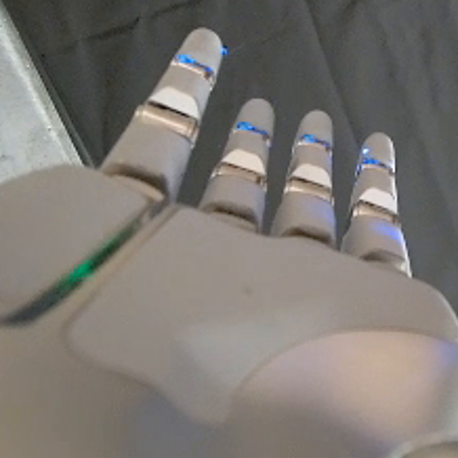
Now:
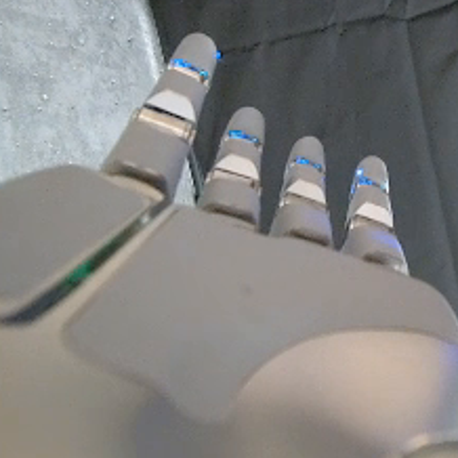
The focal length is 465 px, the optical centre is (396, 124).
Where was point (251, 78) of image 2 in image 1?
[135, 58]
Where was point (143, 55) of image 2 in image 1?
[1, 52]
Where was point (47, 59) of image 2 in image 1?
out of view
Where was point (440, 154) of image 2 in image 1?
[352, 106]
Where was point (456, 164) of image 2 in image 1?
[370, 113]
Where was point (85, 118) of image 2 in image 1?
out of view
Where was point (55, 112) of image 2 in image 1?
out of view
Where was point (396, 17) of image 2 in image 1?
out of view
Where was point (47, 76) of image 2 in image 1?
out of view
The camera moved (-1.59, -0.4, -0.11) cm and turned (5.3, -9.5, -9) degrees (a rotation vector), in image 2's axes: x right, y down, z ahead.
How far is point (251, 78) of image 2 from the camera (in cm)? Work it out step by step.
In image 1: (135, 58)
Lens distortion: small, but non-square pixels can throw off triangulation
Depth by eye ≈ 71.1 cm
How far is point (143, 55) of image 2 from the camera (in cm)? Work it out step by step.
In image 1: (1, 52)
Lens distortion: small, but non-square pixels can throw off triangulation
Depth by eye ≈ 67.9 cm
